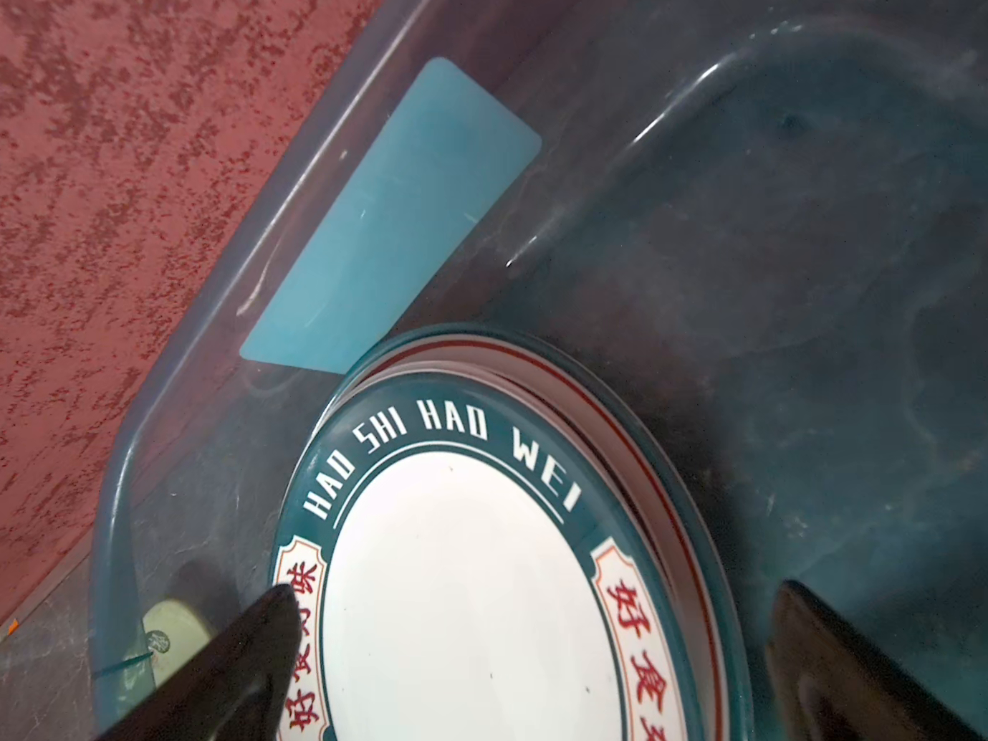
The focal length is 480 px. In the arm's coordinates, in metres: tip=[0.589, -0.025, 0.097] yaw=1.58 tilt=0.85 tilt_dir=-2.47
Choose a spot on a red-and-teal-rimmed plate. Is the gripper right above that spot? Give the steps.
Red-and-teal-rimmed plate: pixel (495, 557)
Going straight down, the gripper lands at: (613, 564)
Gap right in the image ≈ -0.044 m
Gap up in the image ≈ -0.006 m
Image right, in the arm's axes = (cos(yaw), sin(yaw)) = (cos(1.58), sin(1.58)) = (-0.009, 1.000)
Image up, in the arm's axes = (-sin(yaw), cos(yaw)) = (-1.000, -0.009)
Move = gap right × image right + gap up × image up = -0.044 × (-0.009, 1.000) + (-0.006) × (-1.000, -0.009) = (0.006, -0.044) m
New position = tip + move = (0.589, -0.025) + (0.006, -0.044) = (0.595, -0.069) m
Distance to move = √(0.006² + (-0.044)²) = 0.044 m
Lined up (within 0.02 m)? 0.044 ≥ 0.02, so no
